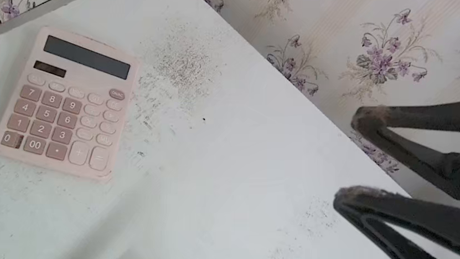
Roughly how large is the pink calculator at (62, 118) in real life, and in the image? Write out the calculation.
Real span ≈ 14.6 cm
Edges: (48, 168), (86, 37)
Span in the image = √((86 − 48)² + (168 − 37)²) = 136 px
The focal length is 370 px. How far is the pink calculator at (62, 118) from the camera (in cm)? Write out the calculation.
Depth = focal length × real span / span in the image = 370 × 14.6 / 136 = 39.7 cm
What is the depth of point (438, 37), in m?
0.56
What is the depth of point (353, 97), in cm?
67.9
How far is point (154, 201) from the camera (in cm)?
42.3
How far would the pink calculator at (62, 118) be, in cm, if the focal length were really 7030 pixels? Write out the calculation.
Depth = focal length × real span / span in the image = 7030 × 14.6 / 136 = 754.7 cm
